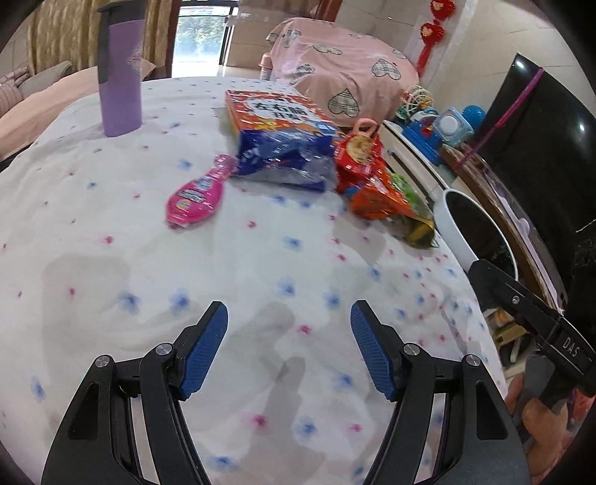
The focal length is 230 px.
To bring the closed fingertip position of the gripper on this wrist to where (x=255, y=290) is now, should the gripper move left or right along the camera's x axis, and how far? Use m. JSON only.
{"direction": "left", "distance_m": 0.022}

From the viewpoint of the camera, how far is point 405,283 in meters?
0.201

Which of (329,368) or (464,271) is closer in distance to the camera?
(329,368)

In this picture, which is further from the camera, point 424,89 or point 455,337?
point 424,89

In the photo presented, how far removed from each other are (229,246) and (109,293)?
0.333 feet

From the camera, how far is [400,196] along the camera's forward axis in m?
0.215

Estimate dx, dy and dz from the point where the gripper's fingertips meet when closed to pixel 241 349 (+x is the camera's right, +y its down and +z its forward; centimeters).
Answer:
(-2.8, 3.1, 0.2)

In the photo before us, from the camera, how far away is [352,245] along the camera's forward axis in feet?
0.695

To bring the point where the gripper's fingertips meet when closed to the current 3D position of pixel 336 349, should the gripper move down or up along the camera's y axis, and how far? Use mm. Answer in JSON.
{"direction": "down", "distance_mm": 39}

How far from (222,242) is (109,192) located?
133 millimetres

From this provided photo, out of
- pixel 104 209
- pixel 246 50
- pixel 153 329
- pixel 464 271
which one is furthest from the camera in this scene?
pixel 246 50

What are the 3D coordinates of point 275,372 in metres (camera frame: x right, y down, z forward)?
(-0.007, 0.080, 0.129)

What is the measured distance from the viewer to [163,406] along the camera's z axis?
0.046m

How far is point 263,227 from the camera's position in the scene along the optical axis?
0.196 meters

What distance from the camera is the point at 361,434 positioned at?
0.110m

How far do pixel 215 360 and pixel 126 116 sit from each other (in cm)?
31.1

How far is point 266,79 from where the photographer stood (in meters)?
1.883

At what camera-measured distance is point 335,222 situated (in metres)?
0.224

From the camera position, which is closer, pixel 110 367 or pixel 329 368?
pixel 110 367

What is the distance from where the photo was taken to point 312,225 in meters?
0.213

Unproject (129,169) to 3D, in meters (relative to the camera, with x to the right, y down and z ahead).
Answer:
(-0.169, -0.081, 0.195)

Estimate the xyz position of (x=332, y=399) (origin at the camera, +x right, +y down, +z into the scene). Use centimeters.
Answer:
(3.0, 10.1, 12.4)

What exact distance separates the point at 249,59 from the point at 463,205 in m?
3.484

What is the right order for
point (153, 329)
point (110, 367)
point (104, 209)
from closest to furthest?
point (110, 367)
point (153, 329)
point (104, 209)

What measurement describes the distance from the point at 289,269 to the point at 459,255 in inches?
9.04

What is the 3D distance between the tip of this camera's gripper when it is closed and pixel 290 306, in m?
0.031

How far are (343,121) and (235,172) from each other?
1.326 metres
